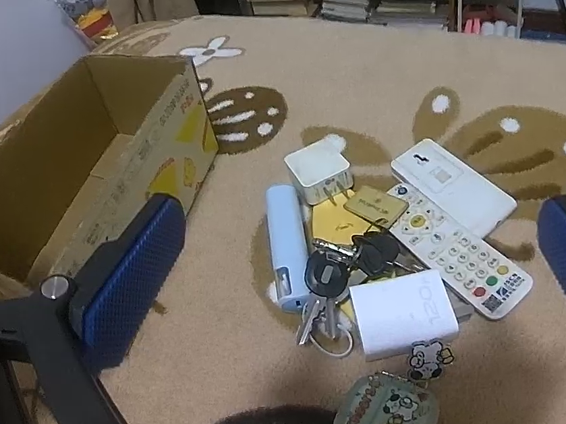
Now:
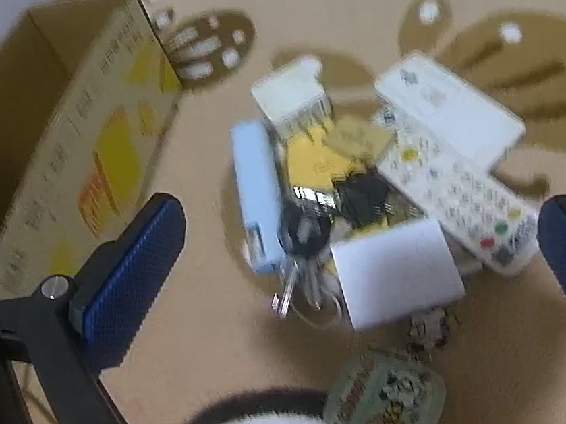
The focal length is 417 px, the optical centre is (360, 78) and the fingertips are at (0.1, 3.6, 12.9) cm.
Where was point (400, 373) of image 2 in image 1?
[402, 392]
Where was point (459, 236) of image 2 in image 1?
[455, 287]
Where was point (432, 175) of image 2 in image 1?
[436, 239]
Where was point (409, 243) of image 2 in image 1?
[415, 287]
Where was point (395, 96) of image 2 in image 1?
[408, 173]
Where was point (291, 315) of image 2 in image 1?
[309, 345]
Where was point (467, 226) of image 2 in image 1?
[463, 279]
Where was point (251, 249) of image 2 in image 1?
[278, 287]
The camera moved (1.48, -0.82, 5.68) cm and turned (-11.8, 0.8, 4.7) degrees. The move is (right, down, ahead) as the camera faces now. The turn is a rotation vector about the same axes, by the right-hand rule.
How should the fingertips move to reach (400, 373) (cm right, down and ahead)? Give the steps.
Same point in image 1: (402, 392)
Lens distortion: too large to triangulate
Estimated depth ≈ 16.4 cm
Right of the camera ≈ 2.0 cm
Down from the camera ≈ 14.4 cm
Offset = (right, down, depth) - fingertips = (2.0, 14.4, 16.4) - (0.1, 3.6, 12.9) = (1.9, 10.8, 3.5) cm
Between the fingers? no
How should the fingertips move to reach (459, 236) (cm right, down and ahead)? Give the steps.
Same point in image 1: (455, 287)
Lens distortion: too large to triangulate
Estimated depth ≈ 21.9 cm
Right of the camera ≈ 5.6 cm
Down from the camera ≈ 9.0 cm
Offset = (right, down, depth) - fingertips = (5.6, 9.0, 21.9) - (0.1, 3.6, 12.9) = (5.5, 5.4, 9.0) cm
Between the fingers? no
